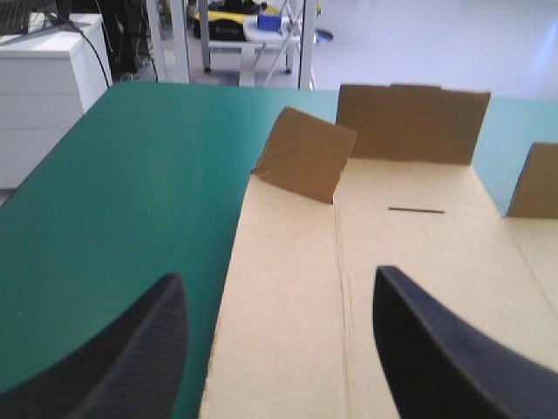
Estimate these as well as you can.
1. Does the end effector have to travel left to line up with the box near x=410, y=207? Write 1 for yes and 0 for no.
0
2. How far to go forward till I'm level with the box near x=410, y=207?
341mm
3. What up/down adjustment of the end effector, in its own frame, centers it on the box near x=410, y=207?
down: 119mm
